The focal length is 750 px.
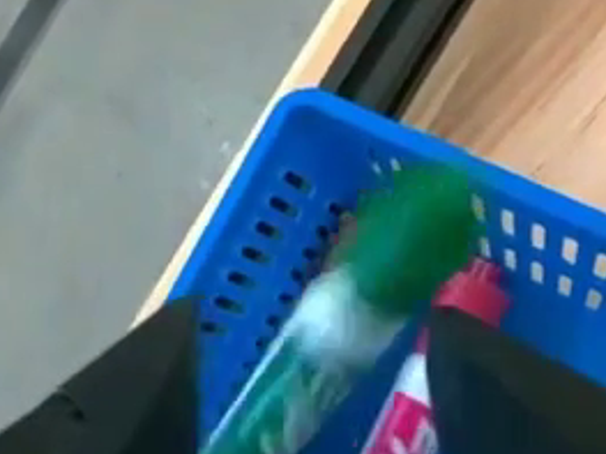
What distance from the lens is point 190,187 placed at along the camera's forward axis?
4.001 feet

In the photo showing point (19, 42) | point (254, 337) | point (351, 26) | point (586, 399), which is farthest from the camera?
point (19, 42)

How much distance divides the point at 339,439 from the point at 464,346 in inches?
4.70

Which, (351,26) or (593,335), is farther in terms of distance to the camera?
(351,26)

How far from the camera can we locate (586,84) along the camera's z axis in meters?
0.207

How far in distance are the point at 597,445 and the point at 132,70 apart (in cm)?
132.5

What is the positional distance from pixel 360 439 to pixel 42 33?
1387 millimetres

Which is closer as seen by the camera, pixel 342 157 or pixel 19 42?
pixel 342 157

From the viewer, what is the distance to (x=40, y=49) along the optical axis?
1404 mm

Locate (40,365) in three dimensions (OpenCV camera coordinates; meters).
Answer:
(-0.448, 0.235, 1.247)

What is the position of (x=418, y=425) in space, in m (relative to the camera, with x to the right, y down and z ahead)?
(0.027, 0.048, 0.183)

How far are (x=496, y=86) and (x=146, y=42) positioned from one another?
3.891 ft

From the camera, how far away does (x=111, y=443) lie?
0.065m

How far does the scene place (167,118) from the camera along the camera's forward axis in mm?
1266

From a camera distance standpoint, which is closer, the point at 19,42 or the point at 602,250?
the point at 602,250

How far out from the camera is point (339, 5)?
23.6 cm

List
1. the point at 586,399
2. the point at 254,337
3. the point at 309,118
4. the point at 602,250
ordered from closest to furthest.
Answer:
the point at 586,399 < the point at 602,250 < the point at 309,118 < the point at 254,337

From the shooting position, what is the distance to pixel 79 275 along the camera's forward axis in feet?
4.126

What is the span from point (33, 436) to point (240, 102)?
3.873ft

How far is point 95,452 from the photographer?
6.3cm

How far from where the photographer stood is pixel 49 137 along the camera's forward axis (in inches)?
53.12

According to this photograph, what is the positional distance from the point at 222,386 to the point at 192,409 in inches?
4.05

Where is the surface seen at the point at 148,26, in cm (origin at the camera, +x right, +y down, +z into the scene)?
(-28.0, -36.2, 132.3)
